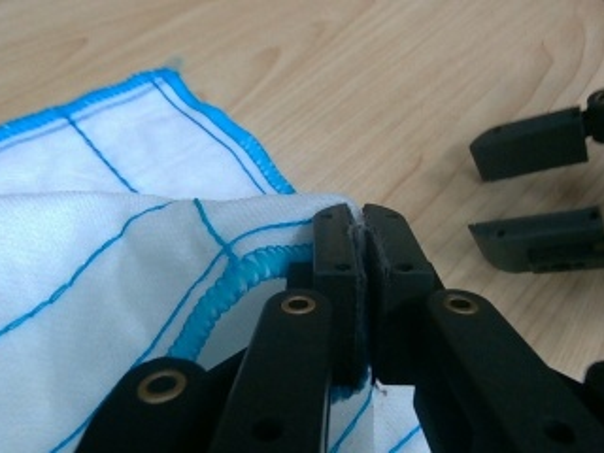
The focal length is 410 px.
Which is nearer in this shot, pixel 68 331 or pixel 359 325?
pixel 359 325

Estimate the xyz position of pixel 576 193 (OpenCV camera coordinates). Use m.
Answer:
(0.129, -0.016, 0.186)

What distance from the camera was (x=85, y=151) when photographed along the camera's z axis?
167 mm

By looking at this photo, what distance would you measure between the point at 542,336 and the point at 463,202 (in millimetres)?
62

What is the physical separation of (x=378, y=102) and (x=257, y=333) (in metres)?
0.163

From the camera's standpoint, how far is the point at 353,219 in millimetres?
110

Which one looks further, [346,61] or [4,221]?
[346,61]

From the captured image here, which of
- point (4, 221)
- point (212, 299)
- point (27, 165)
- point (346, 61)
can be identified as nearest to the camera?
point (212, 299)

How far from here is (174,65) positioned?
0.199 meters

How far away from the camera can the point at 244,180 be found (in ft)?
0.538

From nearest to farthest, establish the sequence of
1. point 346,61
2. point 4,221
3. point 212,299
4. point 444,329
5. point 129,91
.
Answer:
point 444,329, point 212,299, point 4,221, point 129,91, point 346,61

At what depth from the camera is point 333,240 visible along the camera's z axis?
0.092 metres

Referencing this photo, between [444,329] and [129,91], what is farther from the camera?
[129,91]

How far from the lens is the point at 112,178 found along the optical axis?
0.162 m

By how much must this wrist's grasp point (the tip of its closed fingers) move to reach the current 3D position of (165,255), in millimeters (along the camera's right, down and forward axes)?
(-57, 2, 17)

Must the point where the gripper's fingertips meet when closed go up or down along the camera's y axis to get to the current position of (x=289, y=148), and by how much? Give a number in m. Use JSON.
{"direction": "up", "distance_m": 0.042}

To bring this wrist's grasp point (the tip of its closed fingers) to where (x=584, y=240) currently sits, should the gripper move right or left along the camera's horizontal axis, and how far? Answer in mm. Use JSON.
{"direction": "right", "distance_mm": 74}

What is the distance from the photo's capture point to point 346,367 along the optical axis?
0.080 m

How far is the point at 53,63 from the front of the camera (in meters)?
0.191

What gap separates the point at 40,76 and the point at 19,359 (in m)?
0.134

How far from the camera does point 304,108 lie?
0.636 ft

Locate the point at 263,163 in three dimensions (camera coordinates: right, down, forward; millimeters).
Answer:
(-16, -26, 168)

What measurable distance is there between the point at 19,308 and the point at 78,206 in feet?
0.113

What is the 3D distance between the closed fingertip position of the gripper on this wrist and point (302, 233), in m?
0.016

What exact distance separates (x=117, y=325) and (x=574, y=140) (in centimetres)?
17.0

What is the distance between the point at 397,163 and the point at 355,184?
0.024 metres

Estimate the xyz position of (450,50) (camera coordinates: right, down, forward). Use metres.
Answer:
(0.084, -0.100, 0.229)
